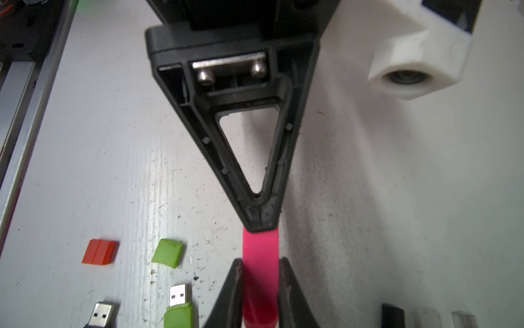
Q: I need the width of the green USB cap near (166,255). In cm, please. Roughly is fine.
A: I'd estimate 2 cm.
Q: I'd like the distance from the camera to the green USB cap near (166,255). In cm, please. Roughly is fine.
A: 14 cm or so.
